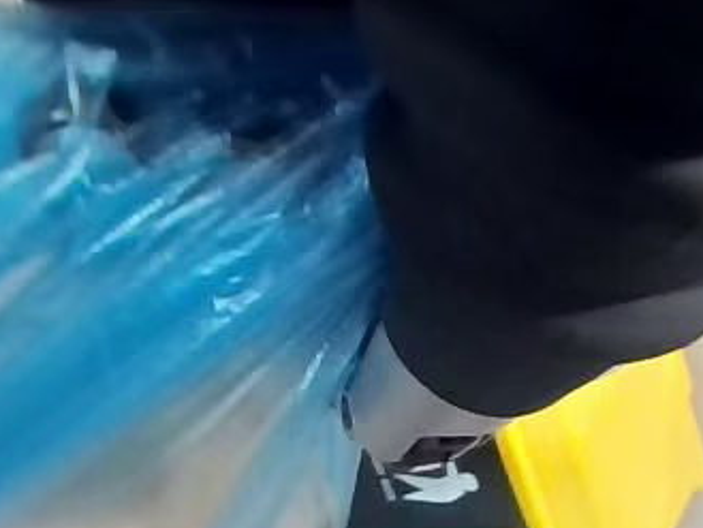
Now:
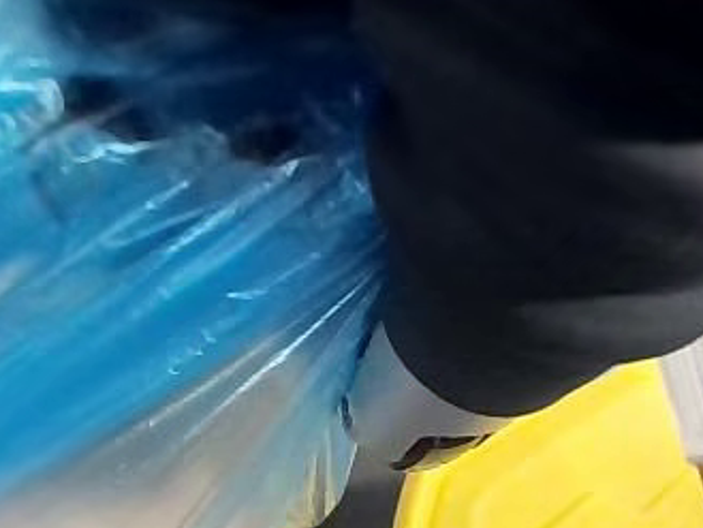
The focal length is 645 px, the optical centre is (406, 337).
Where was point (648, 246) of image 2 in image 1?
on the gripper
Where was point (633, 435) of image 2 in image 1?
hidden
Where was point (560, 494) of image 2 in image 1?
hidden
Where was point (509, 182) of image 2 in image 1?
on the gripper
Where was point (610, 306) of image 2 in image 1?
on the gripper
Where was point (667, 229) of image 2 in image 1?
on the gripper
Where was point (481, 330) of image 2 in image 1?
on the gripper
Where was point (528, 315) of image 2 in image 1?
on the gripper
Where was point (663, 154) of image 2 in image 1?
on the gripper
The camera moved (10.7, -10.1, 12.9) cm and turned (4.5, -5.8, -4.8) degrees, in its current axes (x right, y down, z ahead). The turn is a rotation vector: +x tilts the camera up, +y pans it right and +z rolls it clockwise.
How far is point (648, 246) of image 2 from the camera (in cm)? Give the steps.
Same point in image 1: it moves with the camera, so can't triangulate
Depth: about 6.0 cm
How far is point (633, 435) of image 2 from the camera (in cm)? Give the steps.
Same point in image 1: hidden, so can't triangulate
Depth: about 45.9 cm
